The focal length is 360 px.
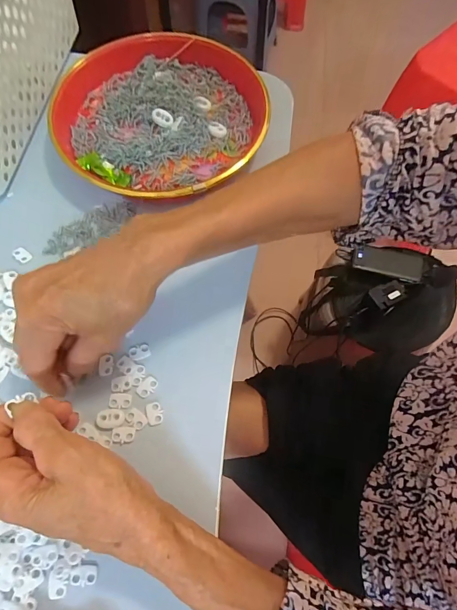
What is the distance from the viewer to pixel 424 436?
334 mm

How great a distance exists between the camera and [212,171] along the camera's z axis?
40.0cm

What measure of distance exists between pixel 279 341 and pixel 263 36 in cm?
158.8

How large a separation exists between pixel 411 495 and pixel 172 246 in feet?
1.008

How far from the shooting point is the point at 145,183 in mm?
394

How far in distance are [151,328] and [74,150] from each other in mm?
220

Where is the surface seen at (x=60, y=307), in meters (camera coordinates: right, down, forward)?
(-0.104, 0.005, 0.226)

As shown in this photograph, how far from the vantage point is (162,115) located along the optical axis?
423 millimetres

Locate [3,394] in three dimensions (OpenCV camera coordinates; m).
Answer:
(-0.187, 0.079, 0.292)

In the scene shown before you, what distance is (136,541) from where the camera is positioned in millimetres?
177

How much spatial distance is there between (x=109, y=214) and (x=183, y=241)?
171 millimetres

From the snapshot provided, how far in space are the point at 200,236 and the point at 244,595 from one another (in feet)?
0.742

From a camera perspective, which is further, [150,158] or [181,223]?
[150,158]

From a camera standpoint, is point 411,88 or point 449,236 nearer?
point 449,236

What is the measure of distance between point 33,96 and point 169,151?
0.160 metres

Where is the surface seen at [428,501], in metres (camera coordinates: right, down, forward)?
(0.177, 0.175, 0.284)

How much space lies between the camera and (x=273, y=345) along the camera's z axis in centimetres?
106.3

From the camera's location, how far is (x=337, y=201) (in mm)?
280

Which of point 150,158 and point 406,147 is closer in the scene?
point 406,147

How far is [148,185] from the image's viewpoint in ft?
1.287

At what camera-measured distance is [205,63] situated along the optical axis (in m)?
0.466

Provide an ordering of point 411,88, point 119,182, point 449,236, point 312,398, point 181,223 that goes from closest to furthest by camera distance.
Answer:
point 181,223 → point 449,236 → point 119,182 → point 312,398 → point 411,88

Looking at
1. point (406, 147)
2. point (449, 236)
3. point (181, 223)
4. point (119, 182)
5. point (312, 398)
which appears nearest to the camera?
point (181, 223)
